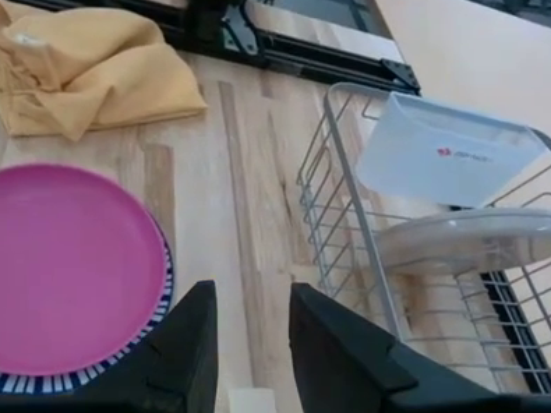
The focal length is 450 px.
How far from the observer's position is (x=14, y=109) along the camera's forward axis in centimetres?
45.7

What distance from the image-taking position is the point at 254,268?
48.1 centimetres

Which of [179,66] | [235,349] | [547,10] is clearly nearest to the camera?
[235,349]

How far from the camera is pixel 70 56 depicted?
0.490m

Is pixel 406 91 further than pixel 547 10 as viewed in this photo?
No

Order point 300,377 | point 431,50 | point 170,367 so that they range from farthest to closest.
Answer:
1. point 431,50
2. point 300,377
3. point 170,367

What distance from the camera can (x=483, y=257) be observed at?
48.4 centimetres

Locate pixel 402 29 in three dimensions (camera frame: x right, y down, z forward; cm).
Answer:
(25.8, -36.5, 99.7)

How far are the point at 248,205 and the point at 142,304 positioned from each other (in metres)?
0.198

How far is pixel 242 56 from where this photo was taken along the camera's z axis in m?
0.682

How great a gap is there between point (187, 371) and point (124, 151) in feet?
1.562

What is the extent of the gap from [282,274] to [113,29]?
0.363 meters

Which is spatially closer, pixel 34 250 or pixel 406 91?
pixel 34 250

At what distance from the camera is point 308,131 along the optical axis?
2.174 ft

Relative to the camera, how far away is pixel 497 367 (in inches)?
21.01

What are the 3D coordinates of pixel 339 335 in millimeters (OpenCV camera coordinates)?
(11, 22, 78)

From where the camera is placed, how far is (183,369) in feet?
0.207

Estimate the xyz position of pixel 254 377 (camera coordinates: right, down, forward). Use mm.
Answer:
(-20, 156, 410)

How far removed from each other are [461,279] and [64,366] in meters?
0.482

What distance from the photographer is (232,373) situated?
40.2 cm

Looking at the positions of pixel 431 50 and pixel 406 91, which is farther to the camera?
pixel 431 50

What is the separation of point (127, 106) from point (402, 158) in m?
0.317

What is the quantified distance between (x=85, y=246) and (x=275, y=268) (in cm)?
20.1
